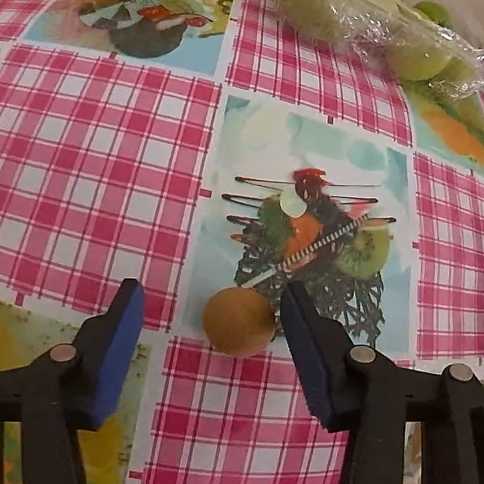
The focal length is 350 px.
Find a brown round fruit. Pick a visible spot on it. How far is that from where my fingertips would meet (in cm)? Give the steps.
Where the fingertips would meet: pixel (208, 285), depth ≈ 13.1 cm
Brown round fruit: pixel (238, 319), depth ≈ 11.3 cm
Forward = object depth - fingertip depth = 11.3 - 13.1 = -1.8 cm
Right of the fingertips ≈ 1.0 cm
Down from the fingertips ≈ 0.8 cm
Straight-line distance = √(forward² + right² + down²) = √((-1.8)² + 1.0² + 0.8²) = 2.2 cm
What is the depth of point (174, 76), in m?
0.17
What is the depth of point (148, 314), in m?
0.13
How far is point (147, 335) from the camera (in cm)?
12.3
